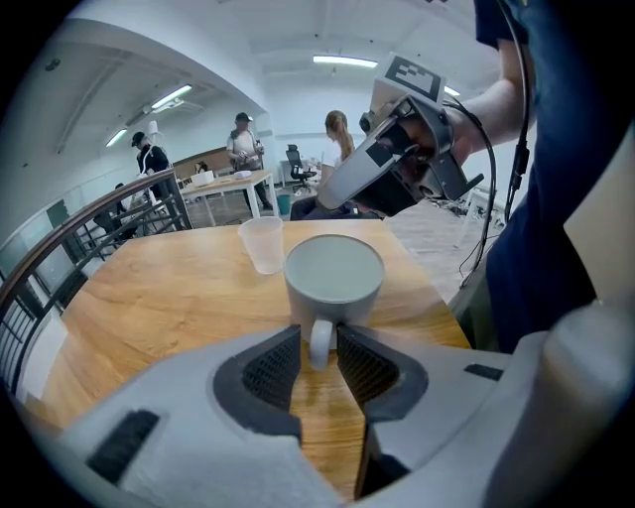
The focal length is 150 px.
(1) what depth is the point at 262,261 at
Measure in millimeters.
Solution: ~219 millimeters.
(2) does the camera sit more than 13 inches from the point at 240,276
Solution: No.
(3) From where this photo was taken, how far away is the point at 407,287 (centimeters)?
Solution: ~21 centimeters.
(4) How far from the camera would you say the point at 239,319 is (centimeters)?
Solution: ~17 centimeters.
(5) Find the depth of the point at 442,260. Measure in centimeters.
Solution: ~136 centimeters.
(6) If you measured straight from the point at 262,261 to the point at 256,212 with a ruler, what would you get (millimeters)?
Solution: ~1287 millimeters.
